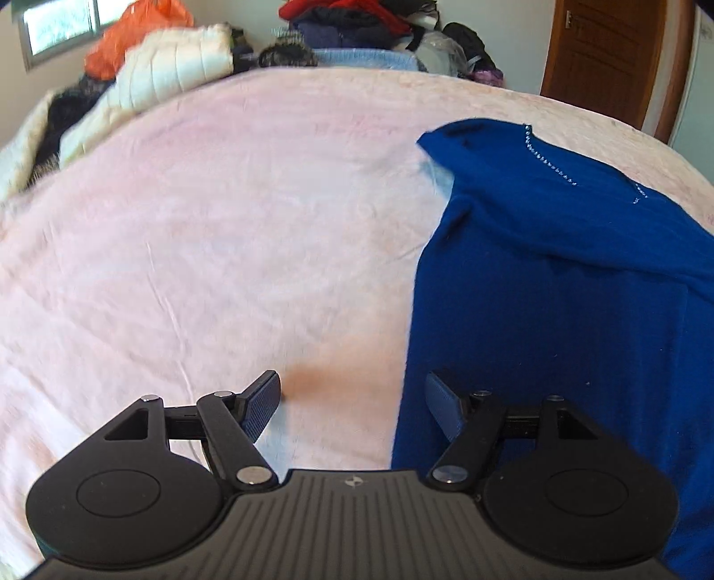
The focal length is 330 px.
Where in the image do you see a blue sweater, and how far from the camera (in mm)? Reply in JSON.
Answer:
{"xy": [557, 290], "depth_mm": 196}

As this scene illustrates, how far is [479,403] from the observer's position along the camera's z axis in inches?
3.67

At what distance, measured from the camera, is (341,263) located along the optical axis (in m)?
0.220

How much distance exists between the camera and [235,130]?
14.93 inches

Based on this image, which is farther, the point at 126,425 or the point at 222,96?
the point at 222,96

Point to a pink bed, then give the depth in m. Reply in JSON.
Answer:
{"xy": [201, 246], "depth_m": 0.230}

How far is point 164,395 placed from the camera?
0.155m

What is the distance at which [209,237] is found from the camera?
0.236m

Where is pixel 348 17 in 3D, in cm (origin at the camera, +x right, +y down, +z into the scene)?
(-2.6, -138.5, 123.1)

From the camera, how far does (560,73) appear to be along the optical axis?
1618 mm

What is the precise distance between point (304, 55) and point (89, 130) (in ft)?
1.782

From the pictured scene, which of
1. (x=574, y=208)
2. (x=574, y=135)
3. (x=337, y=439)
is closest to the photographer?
(x=337, y=439)

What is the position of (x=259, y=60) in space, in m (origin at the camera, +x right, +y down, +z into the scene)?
(-0.242, -0.602, 0.673)

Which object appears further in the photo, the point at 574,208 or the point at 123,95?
the point at 123,95

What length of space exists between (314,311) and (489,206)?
162 mm

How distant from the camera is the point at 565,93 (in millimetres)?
1711

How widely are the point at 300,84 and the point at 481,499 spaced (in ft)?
2.134

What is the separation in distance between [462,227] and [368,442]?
167 millimetres

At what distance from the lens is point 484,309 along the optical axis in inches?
7.49
